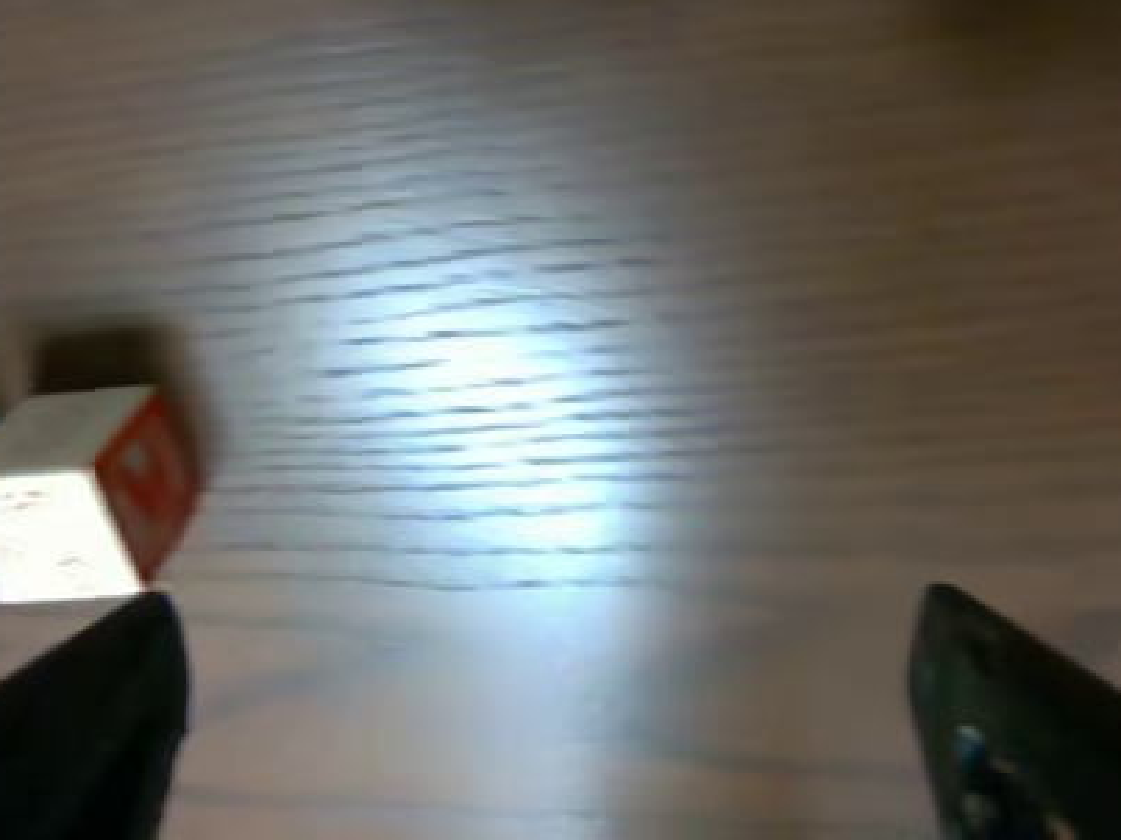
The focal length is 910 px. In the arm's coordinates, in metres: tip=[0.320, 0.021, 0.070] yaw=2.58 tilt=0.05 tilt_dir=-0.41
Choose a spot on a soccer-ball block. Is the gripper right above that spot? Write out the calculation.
Soccer-ball block: pixel (73, 490)
Spot straight below the gripper: (556, 334)
Error right in the image ≈ -0.085 m
Error up in the image ≈ -0.021 m
Image right, in the arm's axes = (cos(yaw), sin(yaw)) = (cos(2.58), sin(2.58)) = (-0.846, 0.533)
Image up, in the arm's axes = (-sin(yaw), cos(yaw)) = (-0.533, -0.846)
Move = error right × image right + error up × image up = -0.085 × (-0.846, 0.533) + (-0.021) × (-0.533, -0.846) = (0.083, -0.028) m
Target = tip + move = (0.320, 0.021) + (0.083, -0.028) = (0.403, -0.007) m
Distance to move = √(0.083² + (-0.028)²) = 0.088 m
Lined up (within 0.02 m)? 0.088 ≥ 0.02, so no
